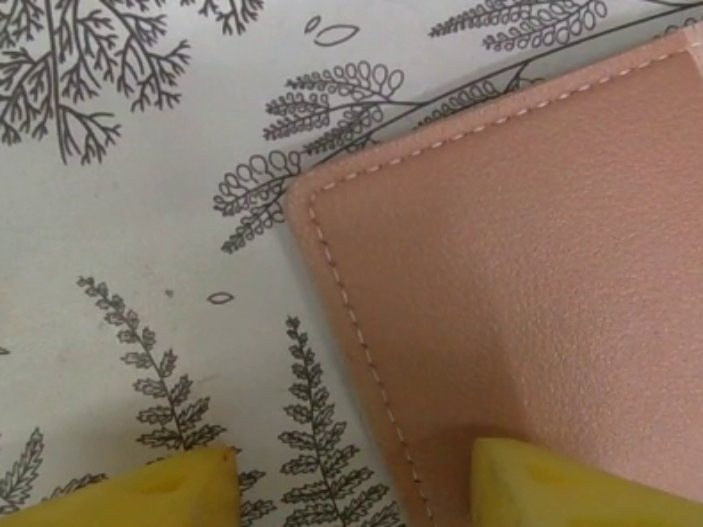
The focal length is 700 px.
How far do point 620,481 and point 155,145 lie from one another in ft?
0.232

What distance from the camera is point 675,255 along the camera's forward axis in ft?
0.318

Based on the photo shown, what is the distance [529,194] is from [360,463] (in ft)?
0.145

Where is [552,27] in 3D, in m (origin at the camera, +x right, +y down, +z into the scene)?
(0.029, -0.034, 0.098)

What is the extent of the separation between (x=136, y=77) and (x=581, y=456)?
0.080 meters

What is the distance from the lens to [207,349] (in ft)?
0.313

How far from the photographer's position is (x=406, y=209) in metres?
0.093

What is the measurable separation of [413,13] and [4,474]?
0.084 metres

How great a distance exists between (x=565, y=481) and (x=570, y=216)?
3.5 cm

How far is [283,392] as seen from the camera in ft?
0.318

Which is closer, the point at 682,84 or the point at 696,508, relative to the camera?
the point at 696,508

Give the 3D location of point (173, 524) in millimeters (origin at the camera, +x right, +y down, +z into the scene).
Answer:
(-18, 26, 71)

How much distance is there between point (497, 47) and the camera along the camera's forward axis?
0.097m

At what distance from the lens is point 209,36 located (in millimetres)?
93

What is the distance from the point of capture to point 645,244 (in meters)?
0.096

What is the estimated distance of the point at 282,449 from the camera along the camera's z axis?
0.320ft

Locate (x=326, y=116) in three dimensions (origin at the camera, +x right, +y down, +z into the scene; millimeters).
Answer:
(-3, -20, 95)

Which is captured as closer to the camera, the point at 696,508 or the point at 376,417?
the point at 696,508

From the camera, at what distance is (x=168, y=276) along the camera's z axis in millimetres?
94

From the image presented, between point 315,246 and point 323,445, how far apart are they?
28mm
